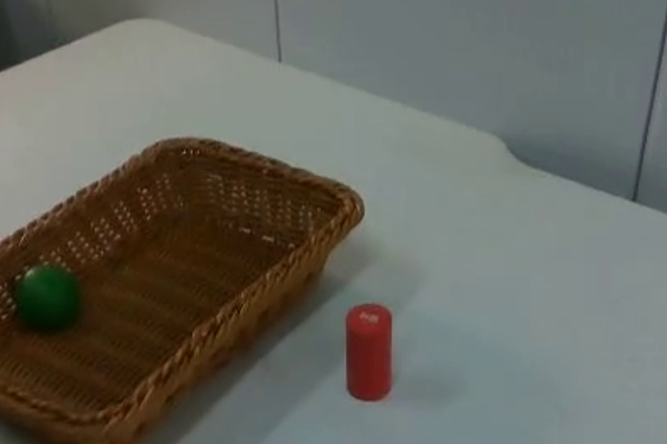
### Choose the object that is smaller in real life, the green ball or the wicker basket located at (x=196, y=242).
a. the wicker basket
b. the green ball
b

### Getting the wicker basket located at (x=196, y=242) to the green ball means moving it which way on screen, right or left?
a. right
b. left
b

